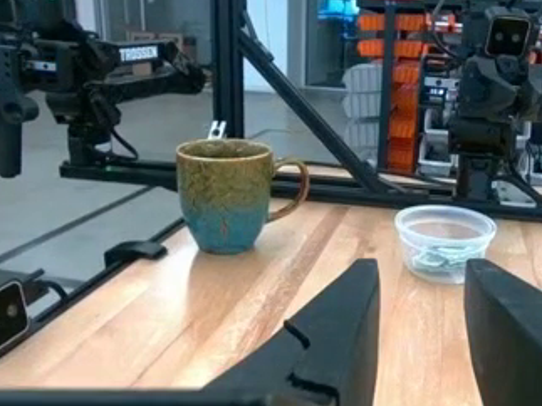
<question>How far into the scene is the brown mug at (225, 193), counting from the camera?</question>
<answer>563 millimetres</answer>
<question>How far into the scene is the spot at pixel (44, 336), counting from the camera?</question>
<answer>465 millimetres</answer>
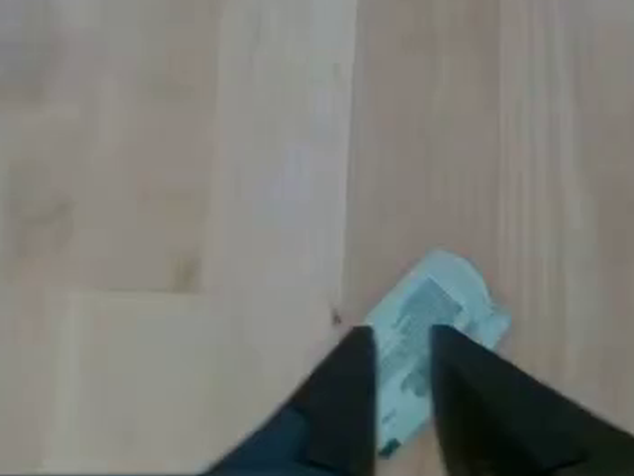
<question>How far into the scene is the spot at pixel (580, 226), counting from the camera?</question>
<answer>173 millimetres</answer>
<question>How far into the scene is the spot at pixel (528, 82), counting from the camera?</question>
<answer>183 millimetres</answer>
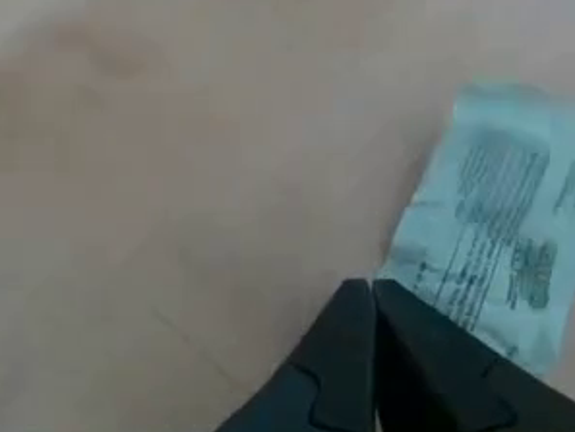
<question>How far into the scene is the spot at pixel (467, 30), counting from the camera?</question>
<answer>137 millimetres</answer>
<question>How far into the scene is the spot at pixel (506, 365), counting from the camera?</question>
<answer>73 millimetres</answer>
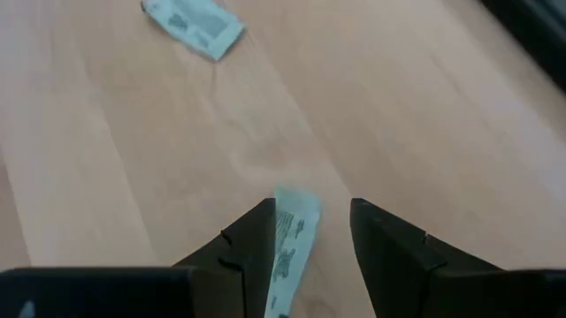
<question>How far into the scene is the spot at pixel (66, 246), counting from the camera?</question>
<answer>121 millimetres</answer>
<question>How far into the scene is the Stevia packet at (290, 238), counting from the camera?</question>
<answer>133 millimetres</answer>
